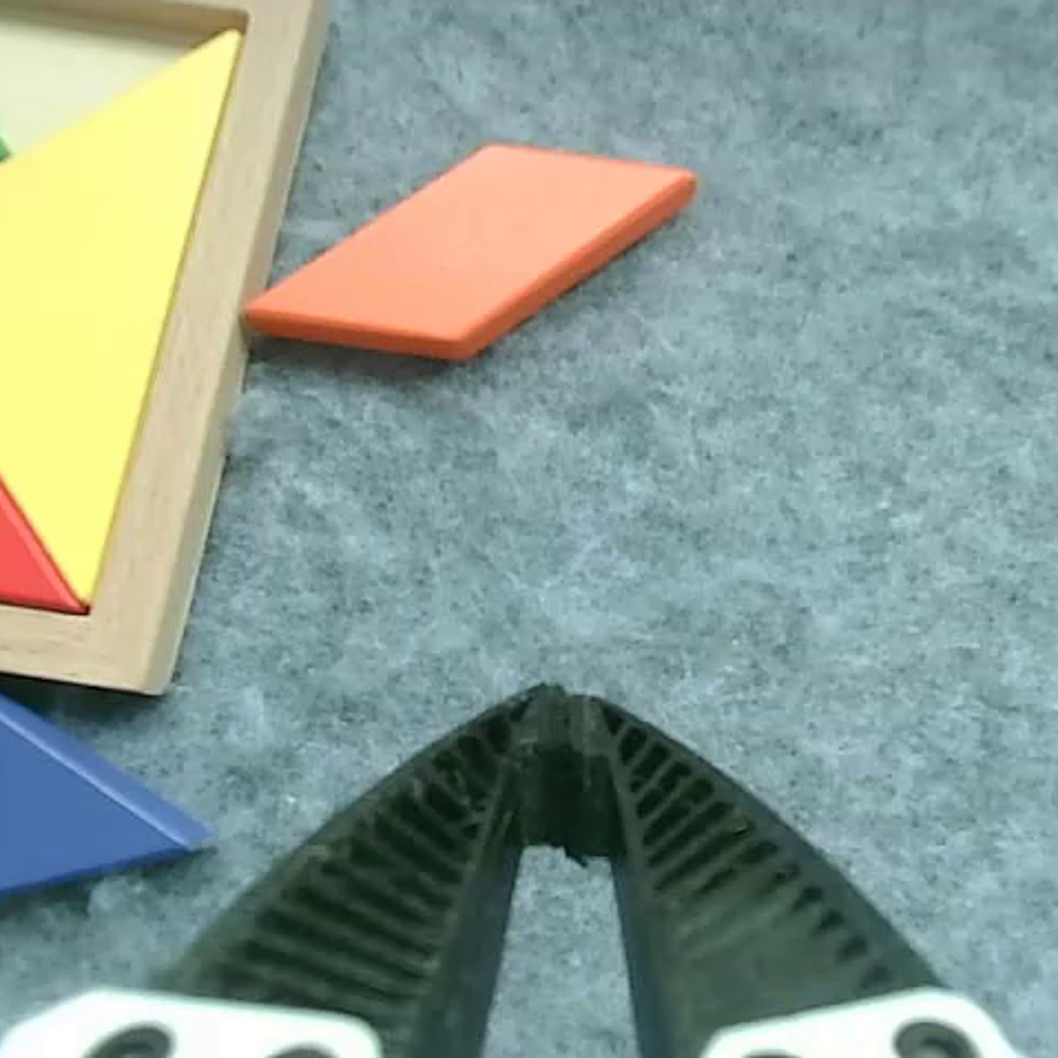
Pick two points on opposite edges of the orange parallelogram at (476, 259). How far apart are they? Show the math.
Real size ≈ 2.7 cm
Edge pixels: (426, 185), (519, 323)
Apparent size = √((519 − 426)² + (323 − 185)²) = 166 px
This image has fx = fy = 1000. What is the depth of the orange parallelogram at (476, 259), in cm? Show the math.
Depth = focal length × real size / apparent size = 1000 × 2.7 / 166 = 16.3 cm
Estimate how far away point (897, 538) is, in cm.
16.0
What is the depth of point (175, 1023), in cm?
7.1
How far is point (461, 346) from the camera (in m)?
0.156
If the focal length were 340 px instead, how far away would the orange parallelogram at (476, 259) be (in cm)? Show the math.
Depth = focal length × real size / apparent size = 340 × 2.7 / 166 = 5.5 cm
